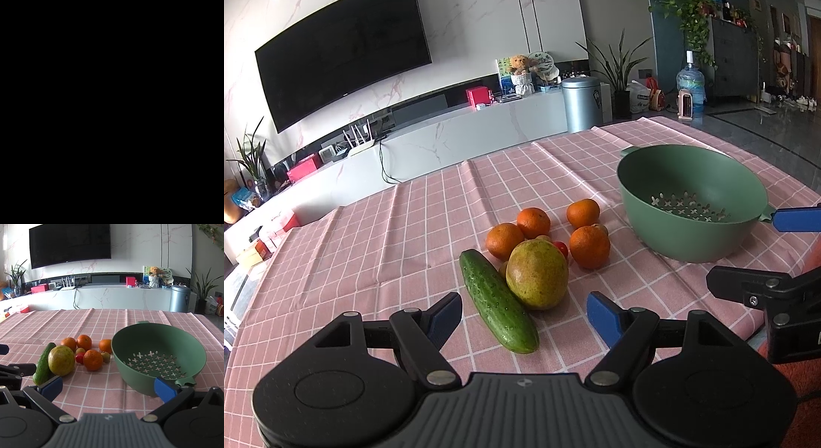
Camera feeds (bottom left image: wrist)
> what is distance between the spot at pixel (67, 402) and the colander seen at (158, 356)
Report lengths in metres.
0.250 m.
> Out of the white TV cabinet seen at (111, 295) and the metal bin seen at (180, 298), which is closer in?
The metal bin.
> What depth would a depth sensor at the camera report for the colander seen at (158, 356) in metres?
0.359 m.
